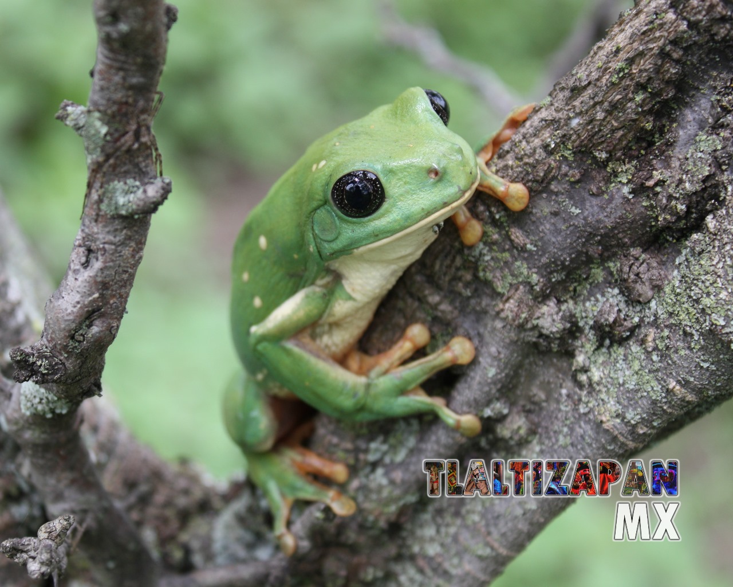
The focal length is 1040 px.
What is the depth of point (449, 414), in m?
0.16
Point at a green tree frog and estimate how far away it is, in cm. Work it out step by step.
Position in the image: (342, 289)
Endpoints: (275, 535), (426, 91)
Size in the image = √((426 - 275)² + (535 - 91)²) = 469 px
Physical size ≈ 7.4 cm
Depth = focal length × physical size / size in the image = 1040 × 7.4 / 469 = 16.4 cm
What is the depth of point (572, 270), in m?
0.15
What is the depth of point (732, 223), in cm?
13.0
